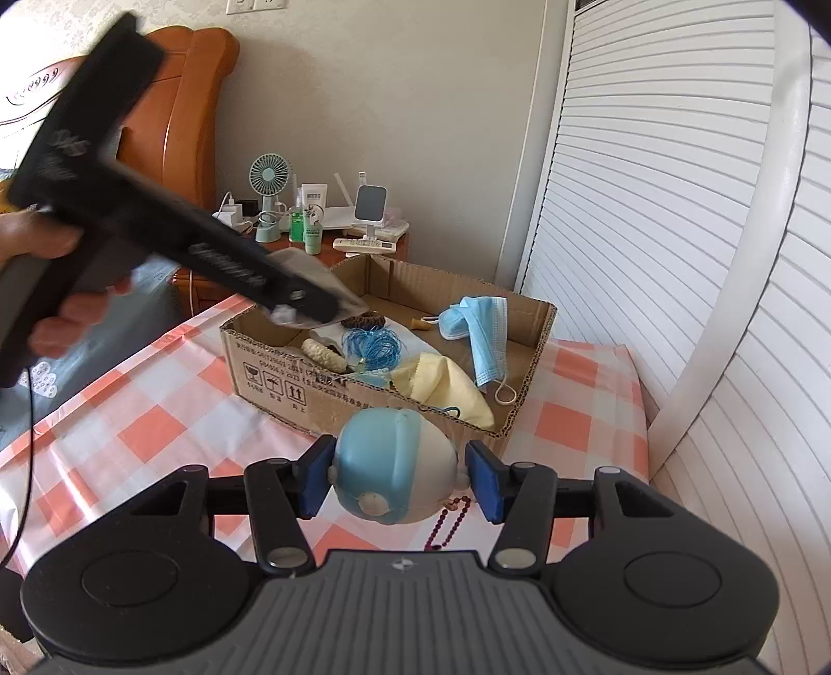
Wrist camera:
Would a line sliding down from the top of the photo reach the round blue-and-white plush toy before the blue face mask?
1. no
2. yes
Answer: 1.
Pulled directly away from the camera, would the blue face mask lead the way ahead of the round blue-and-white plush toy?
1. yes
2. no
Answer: 1.
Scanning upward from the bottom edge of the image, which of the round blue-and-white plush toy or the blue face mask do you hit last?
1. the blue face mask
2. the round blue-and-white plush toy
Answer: 1.
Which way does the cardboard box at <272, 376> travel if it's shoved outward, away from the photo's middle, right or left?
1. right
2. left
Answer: 2.
